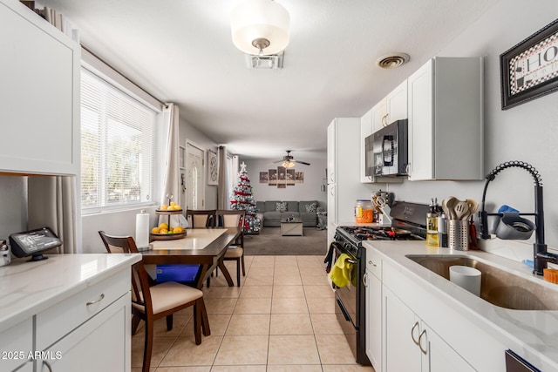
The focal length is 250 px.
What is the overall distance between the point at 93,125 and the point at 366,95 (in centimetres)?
285

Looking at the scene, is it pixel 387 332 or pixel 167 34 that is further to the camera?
pixel 167 34

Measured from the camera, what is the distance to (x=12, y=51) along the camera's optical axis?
1052mm

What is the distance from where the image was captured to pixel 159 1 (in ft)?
4.84

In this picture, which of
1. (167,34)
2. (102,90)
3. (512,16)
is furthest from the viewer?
(102,90)

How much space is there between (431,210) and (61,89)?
2.41 m

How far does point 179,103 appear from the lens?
3.30 metres

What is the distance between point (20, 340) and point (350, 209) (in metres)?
2.77

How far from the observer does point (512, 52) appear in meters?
1.34

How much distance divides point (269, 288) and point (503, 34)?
309 centimetres

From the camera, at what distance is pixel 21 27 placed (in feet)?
3.58

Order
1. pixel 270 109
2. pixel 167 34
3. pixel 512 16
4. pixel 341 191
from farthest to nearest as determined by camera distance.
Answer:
1. pixel 270 109
2. pixel 341 191
3. pixel 167 34
4. pixel 512 16

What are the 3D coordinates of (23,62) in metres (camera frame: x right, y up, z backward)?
(-1.12, 0.54, -1.09)

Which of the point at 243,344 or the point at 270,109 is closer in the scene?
the point at 243,344

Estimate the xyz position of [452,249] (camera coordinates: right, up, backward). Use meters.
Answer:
(1.07, -0.39, -1.54)

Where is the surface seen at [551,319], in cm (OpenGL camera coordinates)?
(81, -40, -74)

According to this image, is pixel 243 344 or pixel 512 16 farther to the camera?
pixel 243 344

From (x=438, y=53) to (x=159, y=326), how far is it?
3.40m

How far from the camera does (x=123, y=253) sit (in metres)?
1.59

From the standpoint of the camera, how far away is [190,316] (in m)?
2.50

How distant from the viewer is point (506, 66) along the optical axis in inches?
54.2

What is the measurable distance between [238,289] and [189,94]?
2463 millimetres

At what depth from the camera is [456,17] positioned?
5.31 ft
